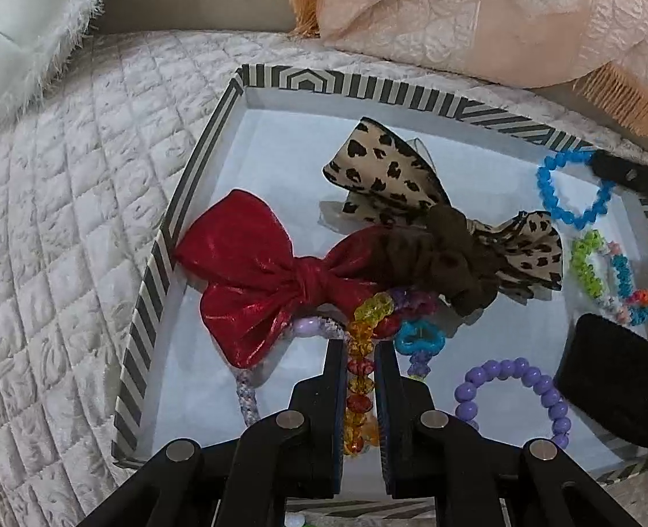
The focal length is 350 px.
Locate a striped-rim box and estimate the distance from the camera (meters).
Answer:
(161, 272), 0.144 meters

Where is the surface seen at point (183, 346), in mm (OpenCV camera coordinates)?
(-67, 38, 155)

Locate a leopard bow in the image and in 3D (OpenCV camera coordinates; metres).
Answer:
(391,174), at (0.031, -0.041, 0.158)

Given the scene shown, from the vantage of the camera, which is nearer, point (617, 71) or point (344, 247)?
point (344, 247)

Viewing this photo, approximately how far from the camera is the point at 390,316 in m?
0.15

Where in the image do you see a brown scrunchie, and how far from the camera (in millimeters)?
[437,255], 137 millimeters

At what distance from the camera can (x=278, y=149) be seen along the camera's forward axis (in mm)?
209

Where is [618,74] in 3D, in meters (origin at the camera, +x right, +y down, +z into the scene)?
(0.273, -0.184, 0.212)

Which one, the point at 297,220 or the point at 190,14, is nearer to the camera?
the point at 297,220

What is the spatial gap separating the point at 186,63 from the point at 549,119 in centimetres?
34.0

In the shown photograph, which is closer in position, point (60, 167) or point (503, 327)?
point (503, 327)

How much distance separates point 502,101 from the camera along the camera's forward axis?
26.8 centimetres

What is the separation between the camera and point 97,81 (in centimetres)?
24.9

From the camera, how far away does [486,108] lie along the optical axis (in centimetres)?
20.0

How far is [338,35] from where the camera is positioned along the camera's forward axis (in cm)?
27.7

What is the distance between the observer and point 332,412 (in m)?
0.08

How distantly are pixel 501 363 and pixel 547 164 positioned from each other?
0.14m

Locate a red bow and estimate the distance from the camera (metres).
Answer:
(259, 272), 0.147 metres

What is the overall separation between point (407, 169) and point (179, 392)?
0.15 meters

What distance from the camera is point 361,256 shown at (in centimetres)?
15.7

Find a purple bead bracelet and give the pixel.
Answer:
(512, 381)

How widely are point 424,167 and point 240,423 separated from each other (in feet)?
0.46

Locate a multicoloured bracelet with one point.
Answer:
(610, 278)
